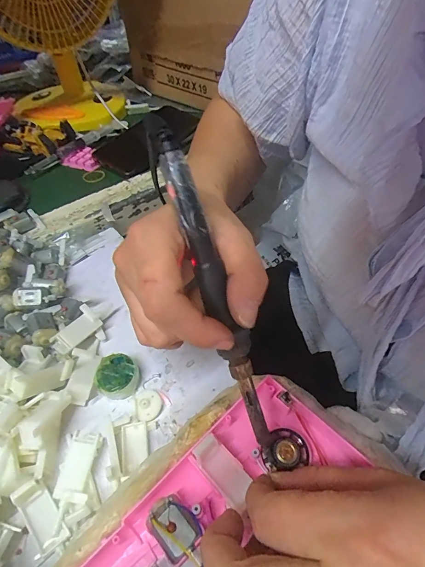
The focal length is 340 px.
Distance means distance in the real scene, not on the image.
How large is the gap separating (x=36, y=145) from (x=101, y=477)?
0.460m

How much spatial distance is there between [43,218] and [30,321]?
15.2cm

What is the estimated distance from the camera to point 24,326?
0.950 ft

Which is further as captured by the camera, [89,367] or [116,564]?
[89,367]

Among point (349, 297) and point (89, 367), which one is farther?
point (89, 367)

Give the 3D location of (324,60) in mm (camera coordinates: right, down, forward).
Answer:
(67, -133, 200)

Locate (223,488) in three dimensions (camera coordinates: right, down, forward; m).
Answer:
(0.006, 0.117, 0.190)

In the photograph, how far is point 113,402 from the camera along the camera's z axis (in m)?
0.263

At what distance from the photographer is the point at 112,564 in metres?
0.173

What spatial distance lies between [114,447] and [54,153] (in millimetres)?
426

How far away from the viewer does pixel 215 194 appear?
0.240 metres

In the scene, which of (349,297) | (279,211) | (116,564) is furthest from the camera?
(279,211)

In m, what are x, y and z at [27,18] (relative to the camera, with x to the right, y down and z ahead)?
(-0.263, -0.377, 0.477)

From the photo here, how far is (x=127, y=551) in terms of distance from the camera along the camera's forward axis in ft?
0.582

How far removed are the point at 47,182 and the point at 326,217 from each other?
42.3 centimetres

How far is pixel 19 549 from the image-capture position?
0.205 metres

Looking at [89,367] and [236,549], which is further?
[89,367]

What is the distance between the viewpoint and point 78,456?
8.86 inches

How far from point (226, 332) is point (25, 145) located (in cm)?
50.2

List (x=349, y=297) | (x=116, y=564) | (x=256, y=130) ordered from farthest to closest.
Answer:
(x=256, y=130) → (x=349, y=297) → (x=116, y=564)

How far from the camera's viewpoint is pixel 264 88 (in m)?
0.279

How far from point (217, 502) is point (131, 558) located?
0.170 feet

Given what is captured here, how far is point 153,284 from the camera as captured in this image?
0.157 m
